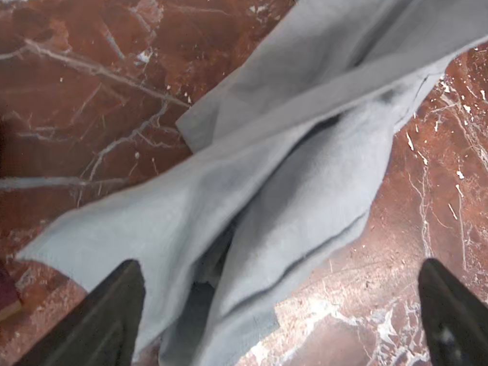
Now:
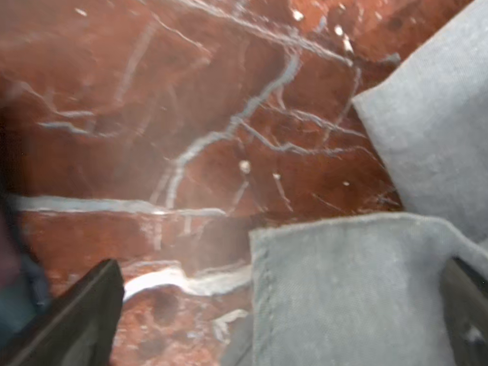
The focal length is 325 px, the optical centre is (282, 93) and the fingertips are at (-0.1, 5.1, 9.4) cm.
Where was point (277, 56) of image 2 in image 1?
[158, 103]
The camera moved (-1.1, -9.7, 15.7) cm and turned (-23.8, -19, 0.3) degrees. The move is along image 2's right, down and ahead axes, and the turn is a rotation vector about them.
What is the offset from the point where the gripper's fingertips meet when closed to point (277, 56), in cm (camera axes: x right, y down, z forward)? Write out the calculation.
Same point in image 1: (158, 103)
Lens distortion: small
With the camera's turn undone = (158, 103) rotated by (23.8, 19, -0.3) degrees = (268, -35)
Disparity in y = -35 − 56 = -91 px
Pixels from centre = -35 − 93 = -128 px
Depth = (focal length × move down − pixels from centre × move ahead) ÷ disparity = (325 × (-9.7) − (-128) × 15.7) ÷ (-91) = (-3152.5 − (-2009.6)) ÷ (-91) = -1142.9 ÷ (-91) = 12.6 cm
Right of the camera = (x − centre x) × depth ÷ focal length = (277 − 282) × 12.6 ÷ 325 = -0.2 cm
Down from the camera = (y − centre y) × depth ÷ focal length = (56 − 93) × 12.6 ÷ 325 = -1.4 cm
Offset = (right, down, depth) − fingertips = (-0.2, -1.4, 12.6) − (-0.1, 5.1, 9.4) = (-0.1, -6.5, 3.2) cm
Between the fingers? no
